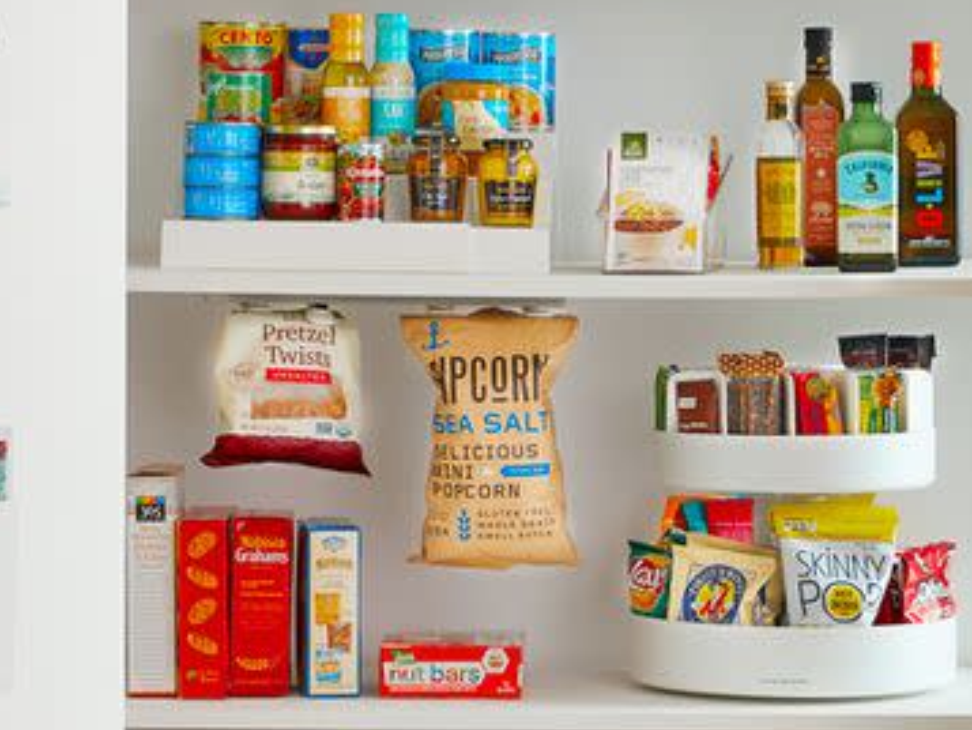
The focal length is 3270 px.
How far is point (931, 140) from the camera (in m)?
3.584
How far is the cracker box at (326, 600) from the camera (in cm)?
359.4
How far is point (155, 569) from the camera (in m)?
3.564
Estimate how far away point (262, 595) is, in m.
3.586
